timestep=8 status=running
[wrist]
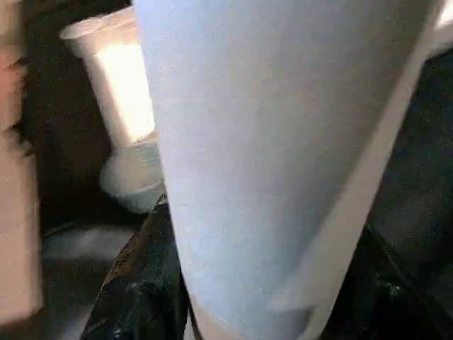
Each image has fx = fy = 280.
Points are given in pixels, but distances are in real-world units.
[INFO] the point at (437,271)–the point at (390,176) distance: 81 millimetres
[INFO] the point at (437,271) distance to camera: 194 millimetres
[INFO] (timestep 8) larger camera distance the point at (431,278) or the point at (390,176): the point at (390,176)
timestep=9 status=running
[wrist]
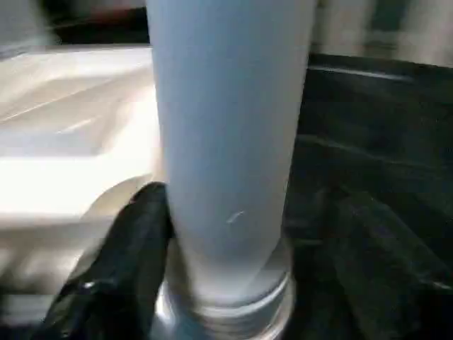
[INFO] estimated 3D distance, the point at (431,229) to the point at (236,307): 195 millimetres
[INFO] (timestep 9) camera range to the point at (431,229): 210 millimetres
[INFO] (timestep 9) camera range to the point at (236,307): 91 millimetres
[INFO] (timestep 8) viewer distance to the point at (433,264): 196 millimetres
